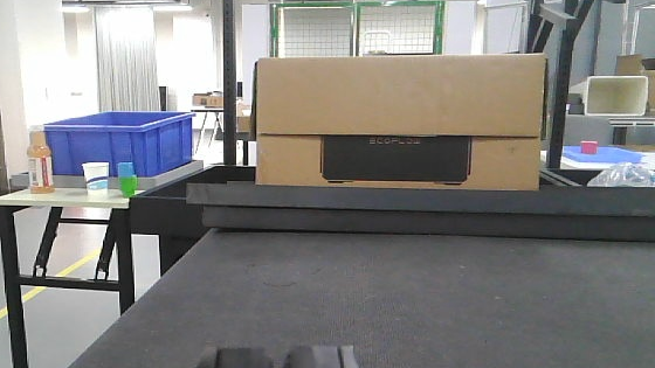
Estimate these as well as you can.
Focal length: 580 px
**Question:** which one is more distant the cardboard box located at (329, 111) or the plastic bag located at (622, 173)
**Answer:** plastic bag

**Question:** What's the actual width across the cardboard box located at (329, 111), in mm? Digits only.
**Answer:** 215

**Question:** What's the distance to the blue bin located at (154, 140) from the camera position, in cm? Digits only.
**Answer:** 164.1

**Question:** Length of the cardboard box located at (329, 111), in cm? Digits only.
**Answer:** 45.8

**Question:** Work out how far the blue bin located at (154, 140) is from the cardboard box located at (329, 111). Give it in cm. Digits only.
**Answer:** 80.9

